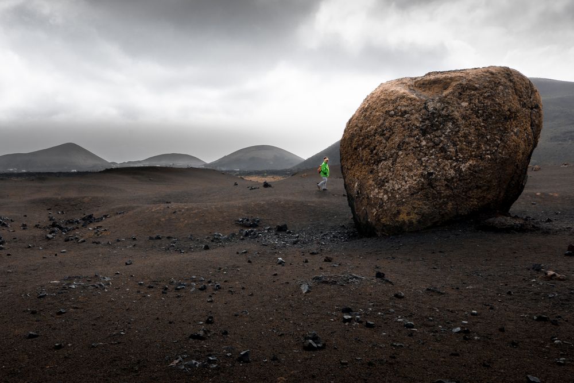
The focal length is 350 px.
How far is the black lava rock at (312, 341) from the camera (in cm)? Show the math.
Edge pixels: (303, 344), (325, 344)
Physical span ≈ 23.2 cm
Span in pixels = 325 - 303 = 22 px
Depth = focal length × physical span / span in pixels = 350 × 23.2 / 22 = 369.1 cm
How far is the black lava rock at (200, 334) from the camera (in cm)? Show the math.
Edge pixels: (189, 338), (209, 330)
Physical span ≈ 24.1 cm
Span in pixels = √((209 - 189)² + (338 - 330)²) = 22 px
Depth = focal length × physical span / span in pixels = 350 × 24.1 / 22 = 383.4 cm
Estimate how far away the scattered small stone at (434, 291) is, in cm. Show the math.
Edge pixels: (425, 288), (445, 293)
Physical span ≈ 27.8 cm
Span in pixels = √((445 - 425)² + (293 - 288)²) = 21 px
Depth = focal length × physical span / span in pixels = 350 × 27.8 / 21 = 463.3 cm
